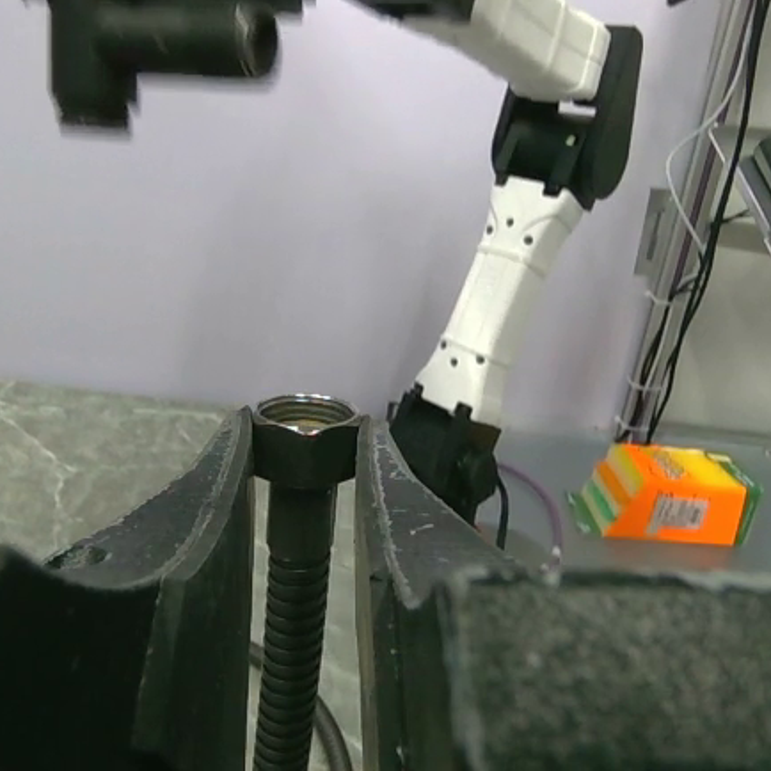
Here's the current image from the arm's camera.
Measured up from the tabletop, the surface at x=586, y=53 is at 428 millimeters.
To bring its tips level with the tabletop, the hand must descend 330 millimeters.
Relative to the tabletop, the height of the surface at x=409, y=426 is 134 millimeters.
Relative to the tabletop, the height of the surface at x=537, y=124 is 374 millimeters.
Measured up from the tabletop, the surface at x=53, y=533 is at 0 millimeters.
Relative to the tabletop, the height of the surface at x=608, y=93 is 402 millimeters.
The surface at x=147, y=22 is 410 millimeters above the tabletop.
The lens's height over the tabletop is 402 millimeters.
